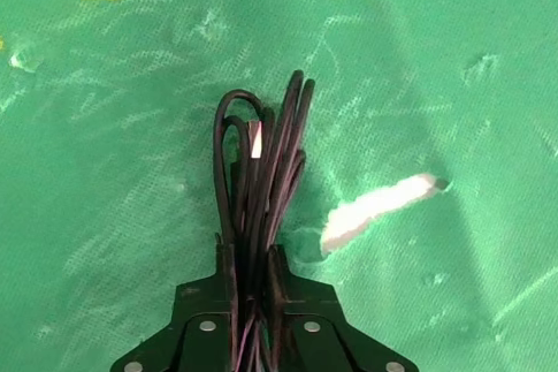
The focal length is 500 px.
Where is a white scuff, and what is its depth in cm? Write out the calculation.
Pixel: (374, 209)
Opposite edges: (320, 237), (431, 174)
Size in pixels = sqrt((431 - 320)**2 + (237 - 174)**2) = 128 px
Physical size ~ 4.6 cm
Distance from the camera = focal length * physical size / size in pixels = 500 * 4.6 / 128 = 18.0 cm
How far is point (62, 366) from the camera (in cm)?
16.7
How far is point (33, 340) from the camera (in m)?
0.166
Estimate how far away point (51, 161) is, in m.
0.163
